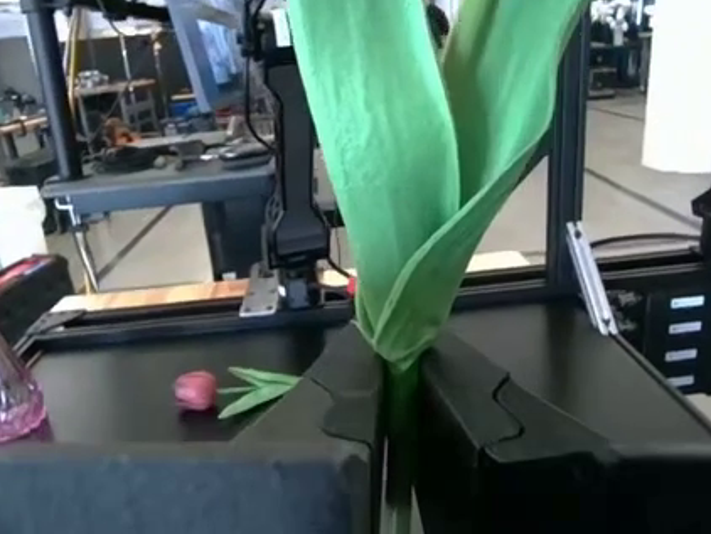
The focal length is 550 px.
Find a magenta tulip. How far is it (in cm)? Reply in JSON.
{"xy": [196, 383], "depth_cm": 56.8}
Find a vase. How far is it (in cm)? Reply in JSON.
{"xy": [5, 401], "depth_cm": 54.8}
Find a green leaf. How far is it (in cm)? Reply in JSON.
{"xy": [248, 405], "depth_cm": 56.8}
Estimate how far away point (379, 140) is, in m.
0.081
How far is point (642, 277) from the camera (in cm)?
74.4
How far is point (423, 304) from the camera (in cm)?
8.7
